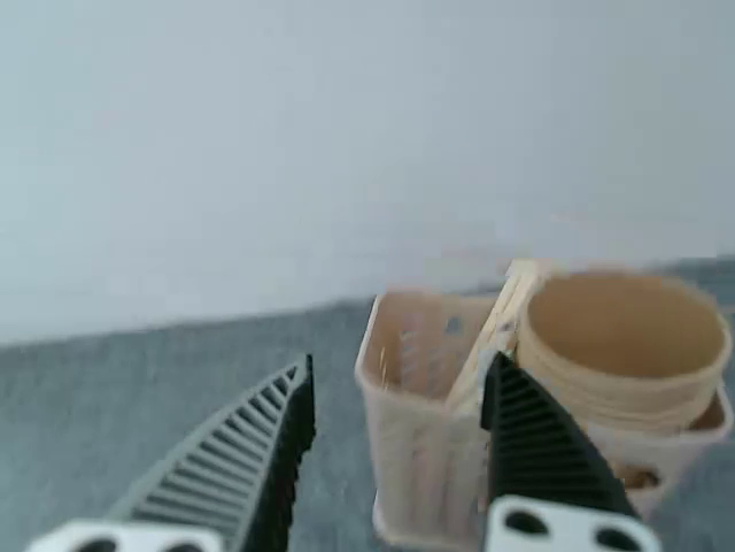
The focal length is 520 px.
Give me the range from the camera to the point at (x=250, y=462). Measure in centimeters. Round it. It's 9 cm away.
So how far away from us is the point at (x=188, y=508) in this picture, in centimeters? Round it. That's 8 cm.
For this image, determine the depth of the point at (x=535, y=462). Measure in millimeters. Approximately 88 mm.
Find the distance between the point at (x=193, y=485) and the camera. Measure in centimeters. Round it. Looks like 8 cm.
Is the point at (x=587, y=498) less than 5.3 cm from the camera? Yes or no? no
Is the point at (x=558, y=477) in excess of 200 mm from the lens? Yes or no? no
